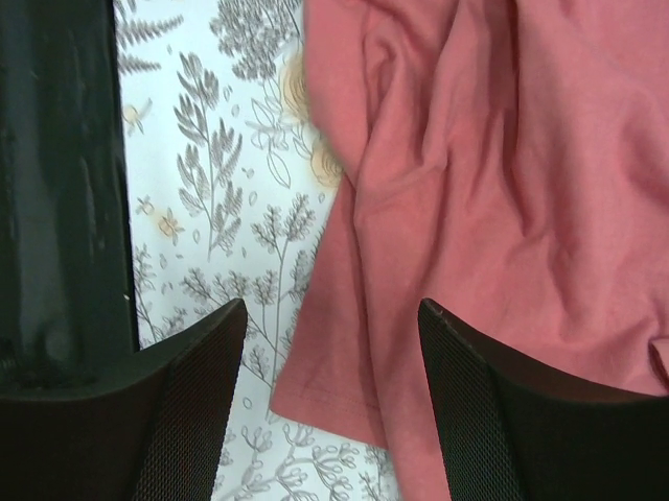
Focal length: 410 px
Find the left/right offset of the pink t-shirt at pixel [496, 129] relative to the tips of the gripper. (in mm)
=> 81 millimetres right
Along the gripper's forward direction, how far do the fingertips have left to the pink t-shirt? (in mm)
=> about 96 millimetres
